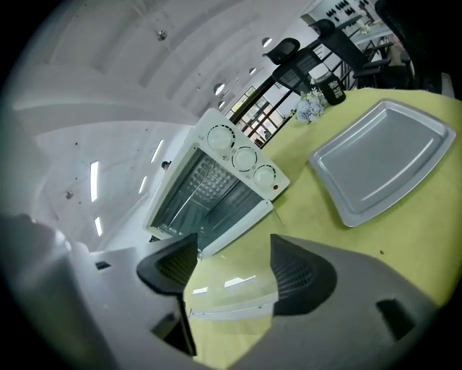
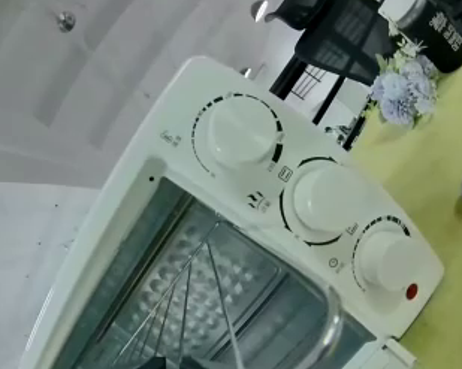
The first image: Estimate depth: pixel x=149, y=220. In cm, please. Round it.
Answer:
29
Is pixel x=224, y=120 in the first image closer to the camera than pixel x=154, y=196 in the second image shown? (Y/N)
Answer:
N
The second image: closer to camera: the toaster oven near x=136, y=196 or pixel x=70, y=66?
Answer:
toaster oven near x=136, y=196
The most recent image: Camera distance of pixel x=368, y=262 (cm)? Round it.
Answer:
14
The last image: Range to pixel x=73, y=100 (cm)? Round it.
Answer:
277
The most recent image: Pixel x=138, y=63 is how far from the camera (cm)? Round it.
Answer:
362
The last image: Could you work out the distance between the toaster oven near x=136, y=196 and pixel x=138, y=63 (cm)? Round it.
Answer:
431
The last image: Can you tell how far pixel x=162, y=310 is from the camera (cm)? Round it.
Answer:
36
